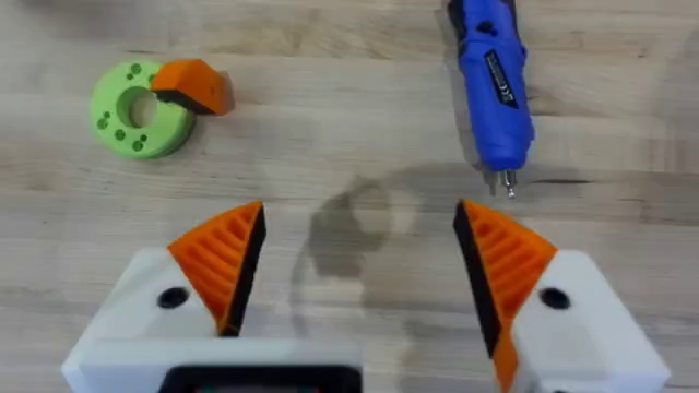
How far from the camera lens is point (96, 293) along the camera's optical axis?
0.373 metres

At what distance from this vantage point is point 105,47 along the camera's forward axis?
379 millimetres

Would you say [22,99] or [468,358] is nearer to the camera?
[468,358]

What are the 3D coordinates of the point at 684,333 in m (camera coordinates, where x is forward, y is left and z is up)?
(0.345, -0.285, -0.124)

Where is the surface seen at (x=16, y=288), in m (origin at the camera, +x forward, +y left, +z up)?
(0.377, 0.320, -0.093)

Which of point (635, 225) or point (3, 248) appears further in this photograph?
point (3, 248)

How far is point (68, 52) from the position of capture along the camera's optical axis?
380 millimetres

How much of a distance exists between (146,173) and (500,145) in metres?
0.316

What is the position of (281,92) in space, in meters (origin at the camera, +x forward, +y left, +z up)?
(0.368, 0.068, 0.091)

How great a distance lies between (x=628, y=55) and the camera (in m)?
0.354

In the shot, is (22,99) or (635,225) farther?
(22,99)

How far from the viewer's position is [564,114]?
355 millimetres

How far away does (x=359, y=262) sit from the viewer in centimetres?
36.1

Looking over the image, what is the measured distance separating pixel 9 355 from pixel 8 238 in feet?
0.362

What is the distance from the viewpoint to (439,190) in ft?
1.177

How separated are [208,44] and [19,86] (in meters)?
0.188

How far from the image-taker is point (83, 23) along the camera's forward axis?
380 mm

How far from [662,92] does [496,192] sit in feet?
0.558

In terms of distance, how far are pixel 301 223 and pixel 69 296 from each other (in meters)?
0.231

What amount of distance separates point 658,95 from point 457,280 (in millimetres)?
241

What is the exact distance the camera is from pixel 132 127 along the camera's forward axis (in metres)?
0.367
